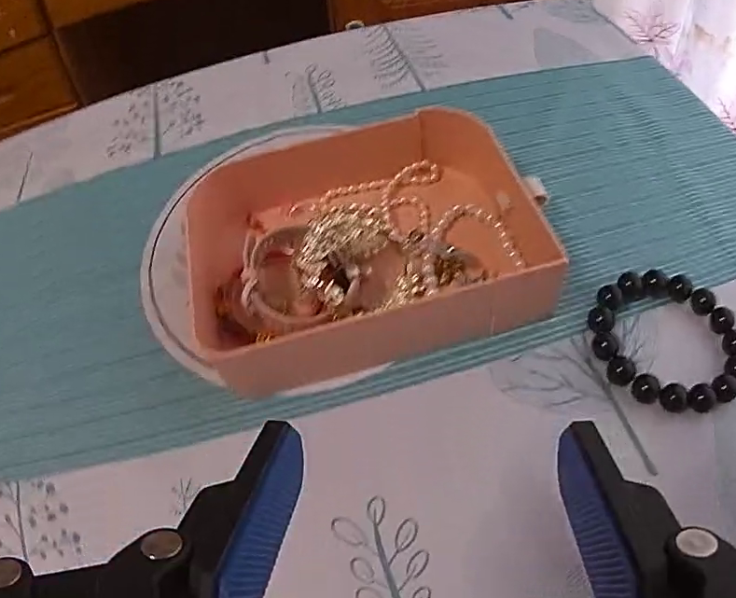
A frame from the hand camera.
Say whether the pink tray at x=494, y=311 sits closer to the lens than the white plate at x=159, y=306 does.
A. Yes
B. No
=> A.
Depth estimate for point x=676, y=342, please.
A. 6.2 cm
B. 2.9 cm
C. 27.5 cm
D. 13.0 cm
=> C.
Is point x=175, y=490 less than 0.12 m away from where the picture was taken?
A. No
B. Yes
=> A.
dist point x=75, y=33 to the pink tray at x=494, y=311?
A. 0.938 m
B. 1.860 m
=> A.
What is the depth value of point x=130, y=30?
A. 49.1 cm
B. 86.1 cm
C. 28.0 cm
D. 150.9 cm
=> B.
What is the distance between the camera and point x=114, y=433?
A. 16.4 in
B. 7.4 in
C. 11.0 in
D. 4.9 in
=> C.
